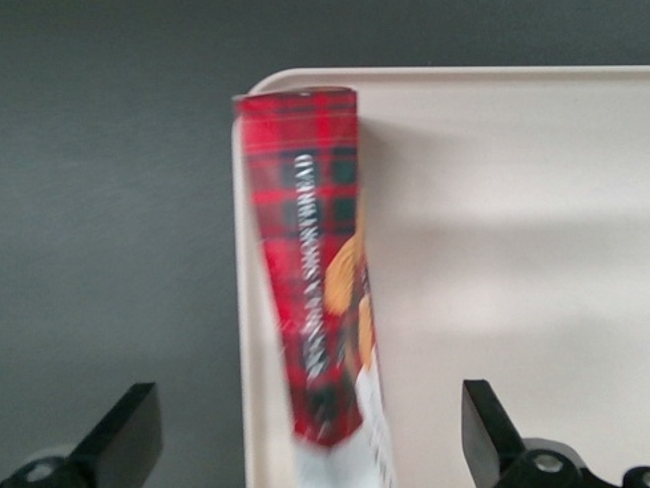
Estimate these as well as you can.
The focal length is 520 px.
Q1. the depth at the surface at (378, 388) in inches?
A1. 10.0 inches

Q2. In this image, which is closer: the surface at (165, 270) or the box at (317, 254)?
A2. the box at (317, 254)

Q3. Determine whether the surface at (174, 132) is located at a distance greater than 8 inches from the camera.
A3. yes

